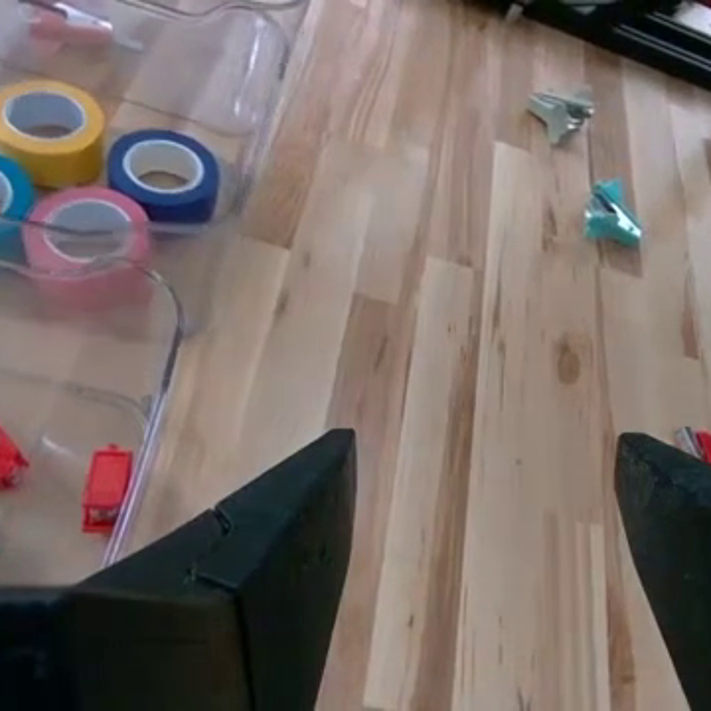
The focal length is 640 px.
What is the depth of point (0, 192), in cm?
34.2
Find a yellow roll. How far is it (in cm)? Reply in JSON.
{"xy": [44, 119], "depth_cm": 38.0}
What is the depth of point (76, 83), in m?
0.423
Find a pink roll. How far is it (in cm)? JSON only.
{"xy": [83, 255], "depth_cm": 34.1}
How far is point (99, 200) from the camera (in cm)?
35.4
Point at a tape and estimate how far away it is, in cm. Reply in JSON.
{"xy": [155, 155], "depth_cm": 38.6}
